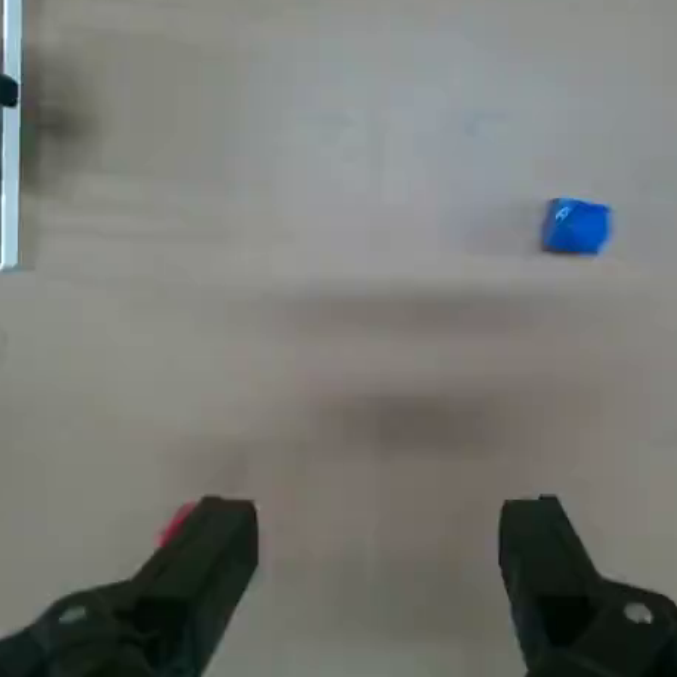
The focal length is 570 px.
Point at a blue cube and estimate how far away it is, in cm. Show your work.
Location: (577, 226)
Endpoints: (545, 223), (609, 230)
Size in the image = sqrt((609 - 545)^2 + (230 - 223)^2) = 64 px
True size ≈ 4.0 cm
Depth = focal length * true size / size in the image = 570 * 4.0 / 64 = 35.6 cm
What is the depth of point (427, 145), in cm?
37.8
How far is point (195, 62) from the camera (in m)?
0.367
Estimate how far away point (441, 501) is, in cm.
42.5
